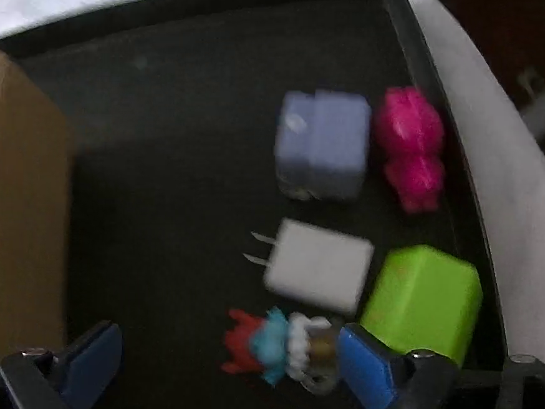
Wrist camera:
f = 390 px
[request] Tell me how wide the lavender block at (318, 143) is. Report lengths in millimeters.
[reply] 44 mm
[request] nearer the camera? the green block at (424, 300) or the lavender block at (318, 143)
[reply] the green block
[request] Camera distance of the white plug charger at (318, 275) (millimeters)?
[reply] 175 mm
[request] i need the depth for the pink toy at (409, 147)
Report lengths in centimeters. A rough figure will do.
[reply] 17 cm
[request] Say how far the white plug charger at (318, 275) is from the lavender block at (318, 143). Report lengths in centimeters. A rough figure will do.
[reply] 6 cm
